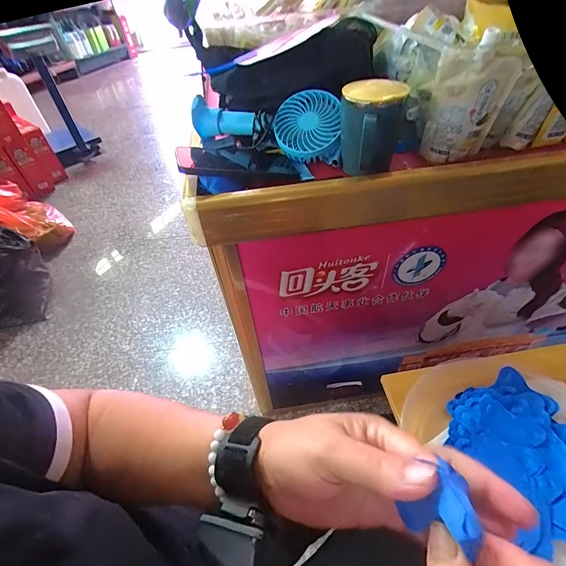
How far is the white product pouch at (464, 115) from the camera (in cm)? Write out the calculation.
Edges: (490, 54), (430, 162)
Actual span ≈ 16.1 cm
Span in the image = √((490 - 430)² + (162 - 54)²) = 124 px
Focal length ≈ 330 px
Distance from the camera = focal length × actual span / span in the image = 330 × 16.1 / 124 = 42.8 cm
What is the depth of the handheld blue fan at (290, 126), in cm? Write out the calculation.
Edges: (193, 125), (340, 125)
Actual span ≈ 23.2 cm
Span in the image = 340 - 193 = 147 px
Distance from the camera = focal length × actual span / span in the image = 330 × 23.2 / 147 = 52.1 cm
